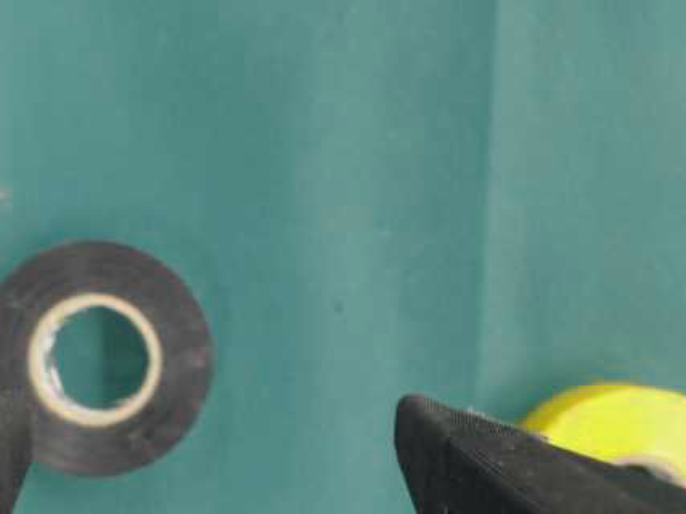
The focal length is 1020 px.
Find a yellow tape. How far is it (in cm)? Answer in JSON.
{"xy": [628, 421], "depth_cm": 29.0}
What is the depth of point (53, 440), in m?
0.287
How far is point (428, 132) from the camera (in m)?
0.299
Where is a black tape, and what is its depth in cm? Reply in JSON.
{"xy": [172, 362], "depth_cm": 28.5}
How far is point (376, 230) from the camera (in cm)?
30.1
